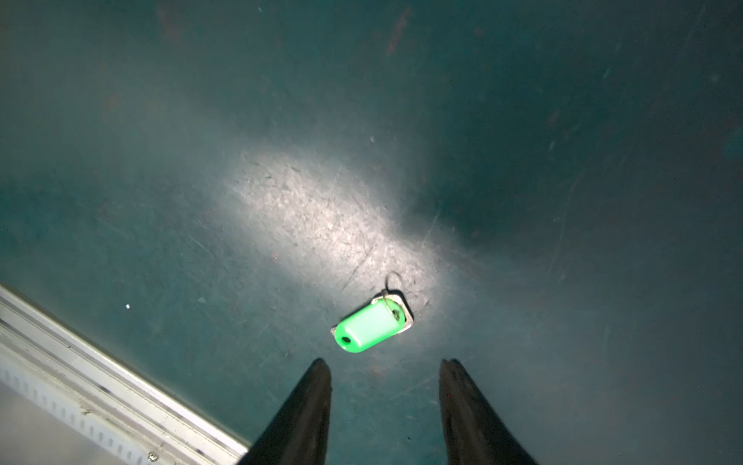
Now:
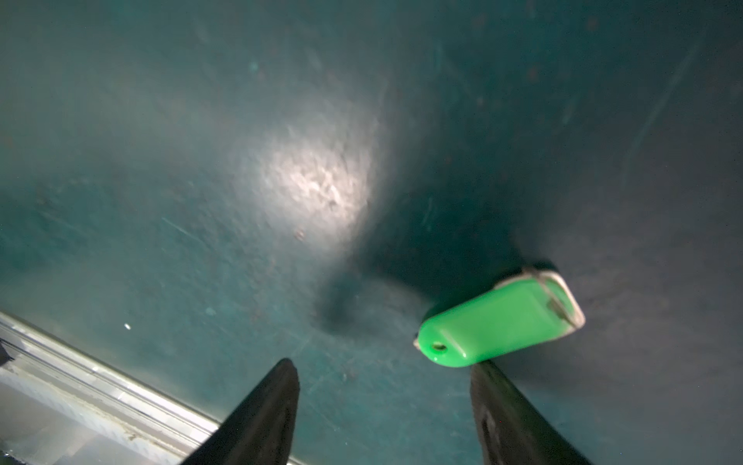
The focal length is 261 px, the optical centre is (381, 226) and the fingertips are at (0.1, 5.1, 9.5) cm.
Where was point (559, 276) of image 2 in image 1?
[399, 297]
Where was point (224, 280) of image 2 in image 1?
[219, 280]
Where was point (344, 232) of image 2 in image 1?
[300, 261]
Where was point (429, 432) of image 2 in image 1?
[336, 399]
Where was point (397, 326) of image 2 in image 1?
[322, 320]
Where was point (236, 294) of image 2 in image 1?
[224, 290]
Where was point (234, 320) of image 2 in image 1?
[217, 308]
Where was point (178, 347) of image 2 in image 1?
[165, 326]
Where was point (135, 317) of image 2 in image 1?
[138, 299]
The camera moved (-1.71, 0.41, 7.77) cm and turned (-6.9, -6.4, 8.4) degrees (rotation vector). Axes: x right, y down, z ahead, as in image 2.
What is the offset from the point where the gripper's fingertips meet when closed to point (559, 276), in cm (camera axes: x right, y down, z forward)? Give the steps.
Same point in image 1: (399, 297)
Lens distortion: small
Corrected for the turn = (399, 297) rotated by (6.9, 6.4, -8.4) degrees = (436, 260)
Shift in x = 436 - 559 = -123 px
Pixels from centre = 436 - 381 = 55 px
Depth = (focal length · move right - pixels from centre · move ahead) / shift = (261 · (-1.71) - 55 · 7.77) / (-123) = (-446.31 - 427.35) / (-123) = -873.66 / (-123) = 7.1 cm
Right of the camera = (x - centre x) · depth / focal length = (559 - 381) · 7.1 / 261 = 4.8 cm
Down from the camera = (y - centre y) · depth / focal length = (276 - 226) · 7.1 / 261 = 1.4 cm
Offset = (right, down, depth) - fingertips = (4.8, 1.4, 7.1) - (0.1, 5.1, 9.5) = (4.7, -3.7, -2.4) cm
Is that point where the fingertips would close? no
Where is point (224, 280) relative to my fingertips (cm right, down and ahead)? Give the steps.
Same point in image 1: (219, 280)
Lens distortion: small
Corrected for the turn = (219, 280) rotated by (6.9, 6.4, -8.4) degrees = (266, 265)
Shift in x = 266 - 224 = 42 px
Pixels from centre = 266 - 381 = -115 px
Depth = (focal length · move right - pixels from centre · move ahead) / shift = (261 · (-1.71) - (-115) · 7.77) / 42 = (-446.31 - (-893.55)) / 42 = 447.24 / 42 = 10.6 cm
Right of the camera = (x - centre x) · depth / focal length = (224 - 381) · 10.6 / 261 = -6.4 cm
Down from the camera = (y - centre y) · depth / focal length = (280 - 226) · 10.6 / 261 = 2.2 cm
Offset = (right, down, depth) - fingertips = (-6.4, 2.2, 10.6) - (0.1, 5.1, 9.5) = (-6.5, -2.9, 1.1) cm
Is that point where the fingertips would close? no
